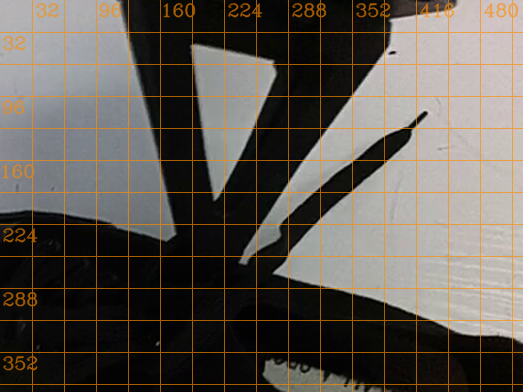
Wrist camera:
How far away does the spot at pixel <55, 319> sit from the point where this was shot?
~162 millimetres
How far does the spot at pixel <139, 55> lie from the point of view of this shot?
~114 millimetres
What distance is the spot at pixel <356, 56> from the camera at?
~122 millimetres
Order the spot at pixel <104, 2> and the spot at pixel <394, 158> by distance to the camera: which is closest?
The spot at pixel <394, 158>
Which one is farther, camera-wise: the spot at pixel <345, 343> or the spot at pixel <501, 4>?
The spot at pixel <501, 4>
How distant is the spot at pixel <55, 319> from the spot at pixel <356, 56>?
~132 millimetres
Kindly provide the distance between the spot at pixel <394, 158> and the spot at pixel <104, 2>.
~260 millimetres
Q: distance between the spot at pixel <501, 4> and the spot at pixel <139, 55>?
~327 millimetres
